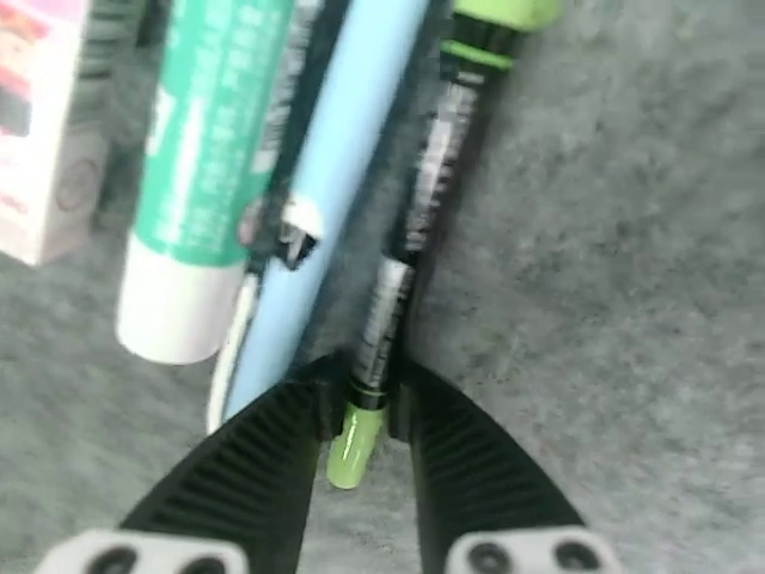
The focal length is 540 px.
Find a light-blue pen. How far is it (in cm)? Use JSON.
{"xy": [348, 133], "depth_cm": 8.7}
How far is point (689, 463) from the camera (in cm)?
12.7
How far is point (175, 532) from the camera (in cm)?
7.8
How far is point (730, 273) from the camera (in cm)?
10.5
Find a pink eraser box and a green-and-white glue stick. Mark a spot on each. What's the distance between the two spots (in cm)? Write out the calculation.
Pink eraser box: pixel (36, 133), depth ≈ 8.5 cm
Green-and-white glue stick: pixel (204, 157), depth ≈ 8.2 cm
Gap in the image plane ≈ 2.8 cm
Depth gap = 8.5 - 8.2 = 0.3 cm
Distance = √(gap in the image plane² + depth gap²) = √(2.8² + 0.3²) = 2.8 cm
